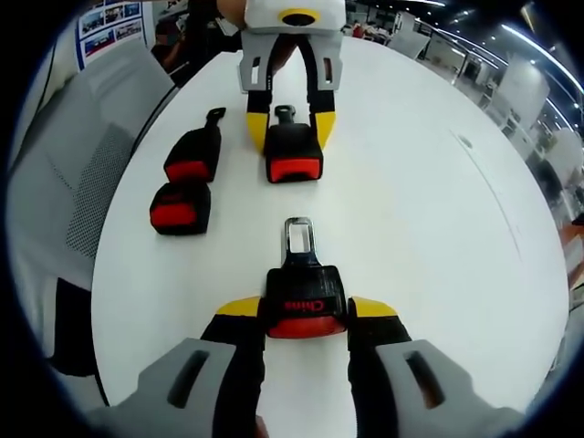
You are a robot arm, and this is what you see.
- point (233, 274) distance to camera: 14.0cm
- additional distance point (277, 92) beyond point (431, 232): 11.8cm
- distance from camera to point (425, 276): 14.6cm
